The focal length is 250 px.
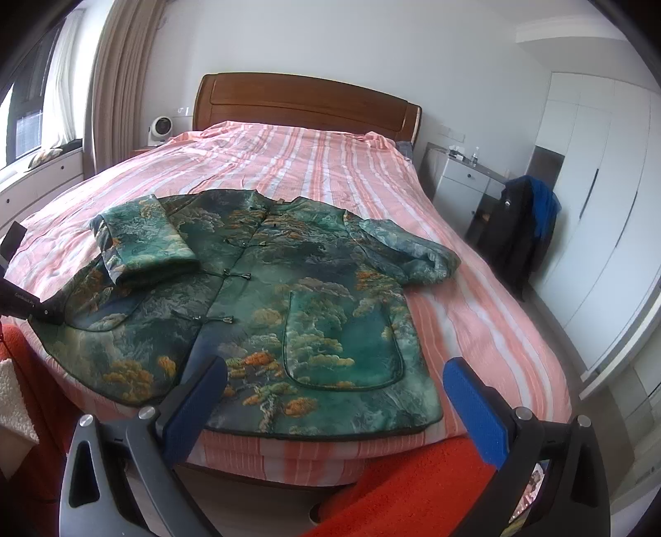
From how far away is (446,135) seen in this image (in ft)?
6.000

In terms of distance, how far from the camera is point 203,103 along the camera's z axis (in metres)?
1.514

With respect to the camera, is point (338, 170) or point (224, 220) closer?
point (224, 220)

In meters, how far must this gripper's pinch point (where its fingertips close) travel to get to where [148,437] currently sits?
0.097

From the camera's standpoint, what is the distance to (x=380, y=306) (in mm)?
364

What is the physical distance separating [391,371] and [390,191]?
0.998 m

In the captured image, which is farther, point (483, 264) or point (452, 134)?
point (452, 134)

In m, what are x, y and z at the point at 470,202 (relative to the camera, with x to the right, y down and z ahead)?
(1.089, -0.648, 1.740)

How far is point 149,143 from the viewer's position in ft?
5.060

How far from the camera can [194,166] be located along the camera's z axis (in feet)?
2.916

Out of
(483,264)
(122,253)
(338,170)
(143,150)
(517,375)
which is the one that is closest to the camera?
(122,253)

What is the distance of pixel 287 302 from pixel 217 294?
3.89 inches

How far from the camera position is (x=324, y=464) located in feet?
0.892

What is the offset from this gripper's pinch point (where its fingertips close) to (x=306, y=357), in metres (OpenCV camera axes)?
(-0.031, 0.045, 0.143)

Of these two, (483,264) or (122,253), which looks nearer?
(122,253)

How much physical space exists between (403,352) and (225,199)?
0.538 metres

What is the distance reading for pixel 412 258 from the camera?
19.82 inches

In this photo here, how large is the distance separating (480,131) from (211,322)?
8.496ft

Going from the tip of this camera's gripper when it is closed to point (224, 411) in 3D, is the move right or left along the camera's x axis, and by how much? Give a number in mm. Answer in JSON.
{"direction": "left", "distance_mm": 106}

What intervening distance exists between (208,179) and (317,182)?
43.2 centimetres

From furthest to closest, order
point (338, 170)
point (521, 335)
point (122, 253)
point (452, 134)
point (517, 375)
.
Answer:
point (452, 134)
point (338, 170)
point (521, 335)
point (517, 375)
point (122, 253)

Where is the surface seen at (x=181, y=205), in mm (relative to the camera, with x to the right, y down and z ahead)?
(-350, -181, 492)

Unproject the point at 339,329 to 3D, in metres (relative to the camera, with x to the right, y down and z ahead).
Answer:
(0.008, 0.056, 0.315)

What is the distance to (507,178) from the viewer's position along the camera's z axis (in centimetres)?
201.4

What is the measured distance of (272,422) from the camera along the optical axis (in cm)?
20.9

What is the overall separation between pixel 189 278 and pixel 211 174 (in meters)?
0.696

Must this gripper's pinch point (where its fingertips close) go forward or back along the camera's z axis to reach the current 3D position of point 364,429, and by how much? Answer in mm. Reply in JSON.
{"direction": "forward", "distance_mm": 87}
